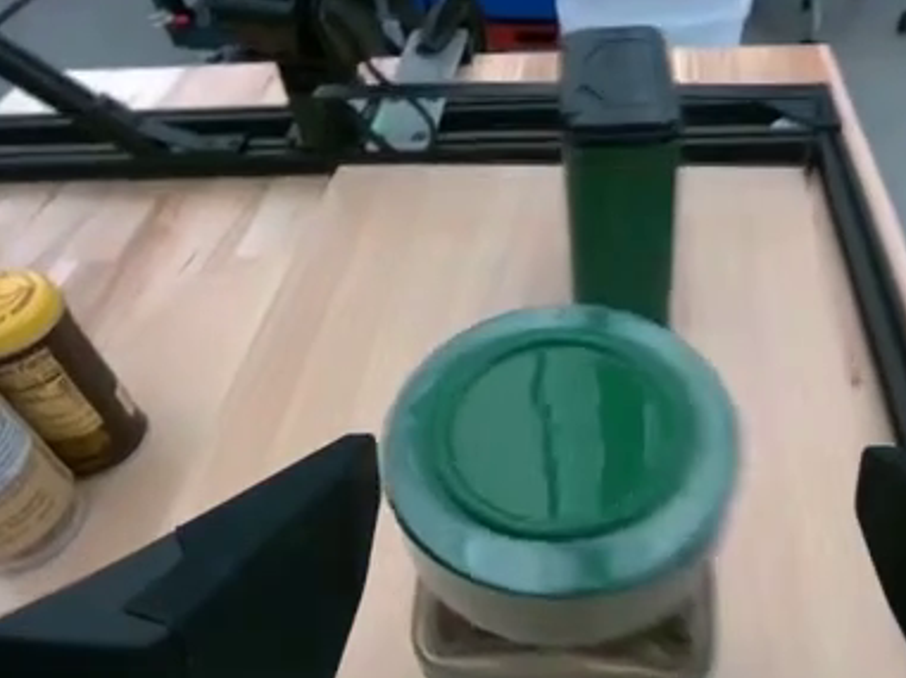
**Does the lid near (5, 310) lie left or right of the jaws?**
left

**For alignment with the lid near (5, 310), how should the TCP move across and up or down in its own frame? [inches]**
left: 10 inches, down: 2 inches

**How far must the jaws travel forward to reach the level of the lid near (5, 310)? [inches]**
about 9 inches

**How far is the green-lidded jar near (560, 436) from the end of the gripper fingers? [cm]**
about 2 centimetres

